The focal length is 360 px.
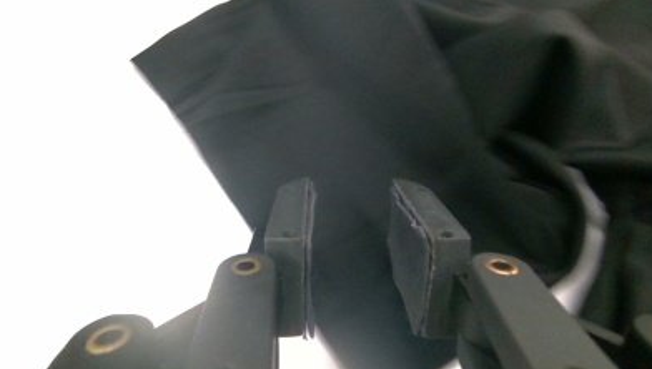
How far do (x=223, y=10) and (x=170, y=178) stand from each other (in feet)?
0.289

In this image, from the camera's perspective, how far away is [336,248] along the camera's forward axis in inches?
4.20

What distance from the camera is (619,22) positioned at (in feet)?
0.557

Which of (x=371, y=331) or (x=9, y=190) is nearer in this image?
(x=371, y=331)

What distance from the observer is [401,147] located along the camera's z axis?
0.125 m

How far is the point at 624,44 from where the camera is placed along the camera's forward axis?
164 millimetres

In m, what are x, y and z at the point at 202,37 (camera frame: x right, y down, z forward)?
(-0.056, -0.067, 0.162)

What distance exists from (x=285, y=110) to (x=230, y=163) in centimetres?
3.0

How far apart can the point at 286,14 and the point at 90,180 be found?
0.109 m

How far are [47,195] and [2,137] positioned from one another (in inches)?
1.47

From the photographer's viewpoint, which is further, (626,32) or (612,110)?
(626,32)

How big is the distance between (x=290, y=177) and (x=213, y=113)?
0.042 metres

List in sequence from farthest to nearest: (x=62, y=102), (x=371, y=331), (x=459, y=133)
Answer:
(x=62, y=102) > (x=459, y=133) > (x=371, y=331)

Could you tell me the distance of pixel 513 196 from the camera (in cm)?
10.8

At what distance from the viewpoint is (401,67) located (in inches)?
5.30

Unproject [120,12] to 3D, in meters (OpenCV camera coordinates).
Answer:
(-0.103, -0.086, 0.177)

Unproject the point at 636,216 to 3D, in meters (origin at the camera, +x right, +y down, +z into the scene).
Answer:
(0.105, 0.011, 0.123)

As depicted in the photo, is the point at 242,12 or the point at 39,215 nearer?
the point at 39,215

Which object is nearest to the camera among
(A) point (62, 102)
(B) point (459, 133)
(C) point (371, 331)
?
(C) point (371, 331)

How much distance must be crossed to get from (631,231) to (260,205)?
124mm

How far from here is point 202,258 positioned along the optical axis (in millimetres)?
122

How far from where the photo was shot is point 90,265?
4.71 inches

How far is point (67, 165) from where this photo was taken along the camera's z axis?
0.449 ft
